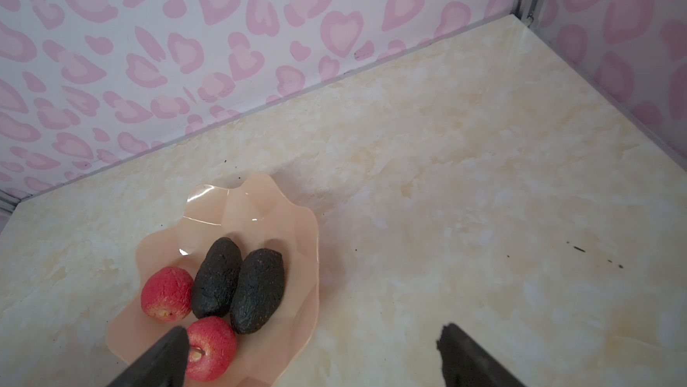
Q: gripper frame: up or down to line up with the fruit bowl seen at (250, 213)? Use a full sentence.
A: In the gripper's own frame, the vertical direction toward the fruit bowl seen at (250, 213) is down.
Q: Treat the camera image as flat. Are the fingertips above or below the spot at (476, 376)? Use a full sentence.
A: In the camera image, the fingertips are above the spot at (476, 376).
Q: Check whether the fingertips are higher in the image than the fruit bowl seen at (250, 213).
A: No.
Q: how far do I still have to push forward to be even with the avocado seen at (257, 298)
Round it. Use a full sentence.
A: In the pointing direction, the distance still to close between the jaws and the avocado seen at (257, 298) is 13 cm.
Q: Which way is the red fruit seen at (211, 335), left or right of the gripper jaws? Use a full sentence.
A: The side of the gripper that the red fruit seen at (211, 335) is on is the left.
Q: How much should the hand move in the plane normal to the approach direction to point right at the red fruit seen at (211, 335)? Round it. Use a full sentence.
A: The alignment correction needed for the red fruit seen at (211, 335) in the tool frame is 10 cm left and 14 cm down.
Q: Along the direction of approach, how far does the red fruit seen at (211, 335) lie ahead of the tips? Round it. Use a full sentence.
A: The axial distance from the jaws to the red fruit seen at (211, 335) is 11 cm.
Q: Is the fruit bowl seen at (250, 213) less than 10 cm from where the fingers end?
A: No
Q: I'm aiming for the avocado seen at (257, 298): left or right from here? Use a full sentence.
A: Measured against the claw, the avocado seen at (257, 298) lies left.
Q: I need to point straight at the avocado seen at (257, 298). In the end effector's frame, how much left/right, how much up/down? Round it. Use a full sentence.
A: The sideways and vertical offset from the gripper's axis to the avocado seen at (257, 298) is 5 cm left and 13 cm down.
